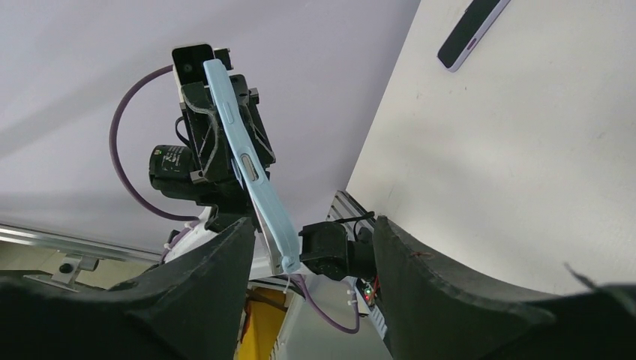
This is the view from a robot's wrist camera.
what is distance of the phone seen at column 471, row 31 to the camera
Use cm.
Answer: approx. 51.0 cm
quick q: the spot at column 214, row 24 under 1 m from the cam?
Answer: yes
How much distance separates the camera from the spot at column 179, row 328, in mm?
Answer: approx. 65 mm
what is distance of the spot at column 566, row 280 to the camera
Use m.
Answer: approx. 0.293 m
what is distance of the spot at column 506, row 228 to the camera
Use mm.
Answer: approx. 365 mm
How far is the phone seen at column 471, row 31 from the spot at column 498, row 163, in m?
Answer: approx. 0.240 m
